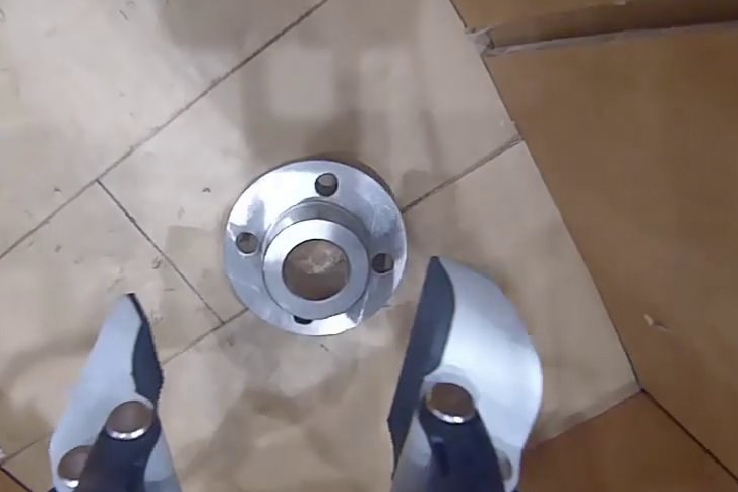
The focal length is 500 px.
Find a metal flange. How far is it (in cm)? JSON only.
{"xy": [313, 262], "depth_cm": 14.7}
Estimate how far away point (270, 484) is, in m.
0.196
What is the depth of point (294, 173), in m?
0.141
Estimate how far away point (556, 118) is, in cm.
11.4
